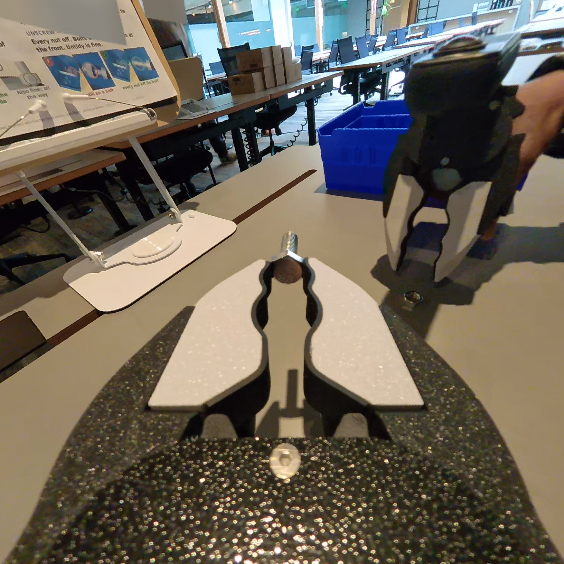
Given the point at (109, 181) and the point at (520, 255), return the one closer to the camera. the point at (520, 255)
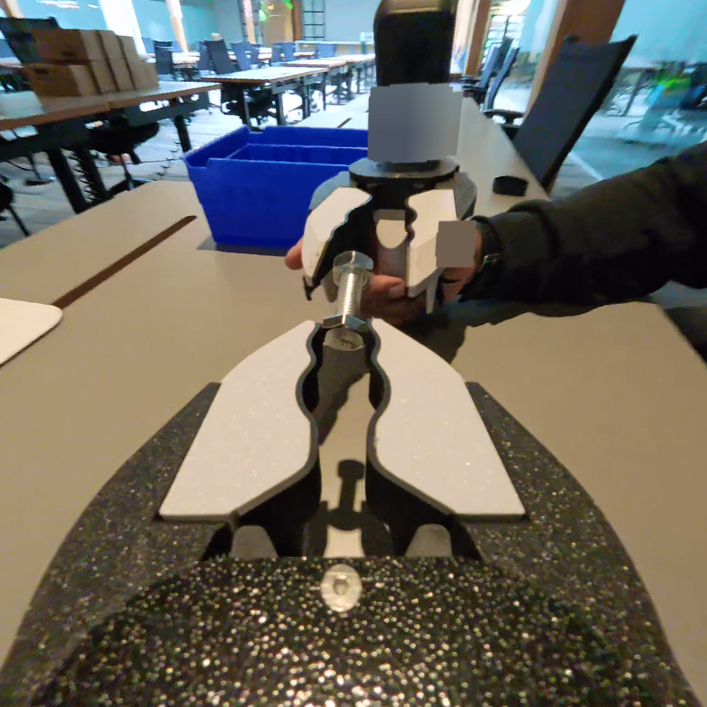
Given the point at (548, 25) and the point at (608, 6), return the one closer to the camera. the point at (608, 6)
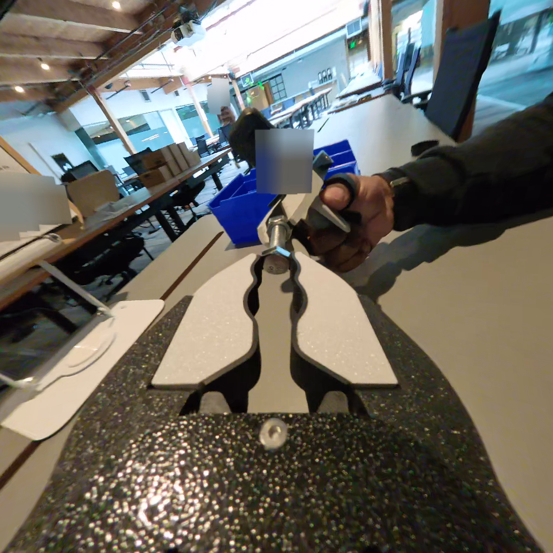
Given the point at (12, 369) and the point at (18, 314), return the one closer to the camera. the point at (18, 314)
